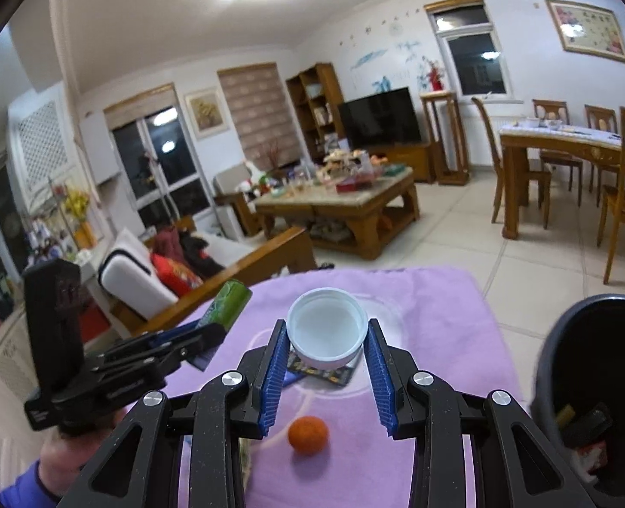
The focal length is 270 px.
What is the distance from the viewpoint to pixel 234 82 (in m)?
3.344

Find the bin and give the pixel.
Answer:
(602, 391)

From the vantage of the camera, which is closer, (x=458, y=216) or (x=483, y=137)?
(x=458, y=216)

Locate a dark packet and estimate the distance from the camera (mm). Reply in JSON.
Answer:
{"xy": [329, 376], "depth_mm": 271}

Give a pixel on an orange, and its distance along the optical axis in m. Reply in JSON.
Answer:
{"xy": [308, 435], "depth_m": 0.192}

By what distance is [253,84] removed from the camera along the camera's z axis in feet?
11.637

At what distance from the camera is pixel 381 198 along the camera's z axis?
1786mm

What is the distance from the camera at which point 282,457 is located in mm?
203

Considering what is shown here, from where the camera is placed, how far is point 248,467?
197 mm

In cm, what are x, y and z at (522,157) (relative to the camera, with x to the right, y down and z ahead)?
(181.8, -87.6, 167.5)

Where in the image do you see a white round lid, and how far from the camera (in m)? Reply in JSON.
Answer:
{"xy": [326, 329], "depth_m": 0.124}

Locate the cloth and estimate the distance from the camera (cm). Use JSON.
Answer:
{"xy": [442, 322], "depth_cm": 27.8}

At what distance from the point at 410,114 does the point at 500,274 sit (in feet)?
7.818

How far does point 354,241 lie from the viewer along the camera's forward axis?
197.2 cm

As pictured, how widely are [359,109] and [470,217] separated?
2242mm

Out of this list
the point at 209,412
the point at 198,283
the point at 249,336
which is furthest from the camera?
the point at 198,283

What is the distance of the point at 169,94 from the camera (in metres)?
2.825

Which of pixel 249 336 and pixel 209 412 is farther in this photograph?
pixel 249 336

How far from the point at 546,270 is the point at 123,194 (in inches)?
163.33

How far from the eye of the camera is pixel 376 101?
119.51 inches

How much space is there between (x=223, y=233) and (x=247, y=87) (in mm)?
2342

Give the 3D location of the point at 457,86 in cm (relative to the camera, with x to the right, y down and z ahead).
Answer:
(178.5, -214.0, 249.4)
